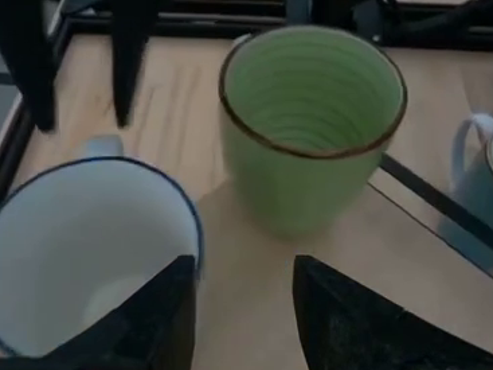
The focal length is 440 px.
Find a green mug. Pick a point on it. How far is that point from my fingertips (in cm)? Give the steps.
Where the fingertips would meet: at (253, 279), depth ≈ 11.0 cm
Green mug: at (312, 89), depth ≈ 24.5 cm
Forward = object depth - fingertip depth = 24.5 - 11.0 = 13.5 cm
Right of the fingertips ≈ 4.6 cm
Down from the fingertips ≈ -8.3 cm
Straight-line distance = sqrt(forward^2 + right^2 + down^2) = sqrt(13.5^2 + 4.6^2 + (-8.3)^2) = 16.5 cm
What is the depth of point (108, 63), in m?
0.586
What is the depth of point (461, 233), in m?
0.261
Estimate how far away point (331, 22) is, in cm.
57.9
